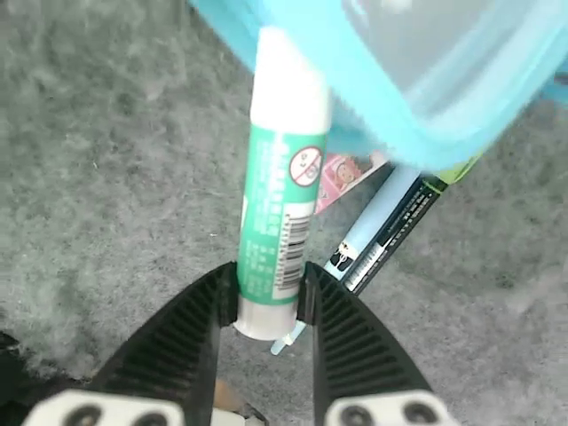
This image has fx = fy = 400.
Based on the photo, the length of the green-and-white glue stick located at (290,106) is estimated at 0.084 metres.
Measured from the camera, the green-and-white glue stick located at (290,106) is 0.099 metres away.
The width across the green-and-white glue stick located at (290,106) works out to 0.020 metres.
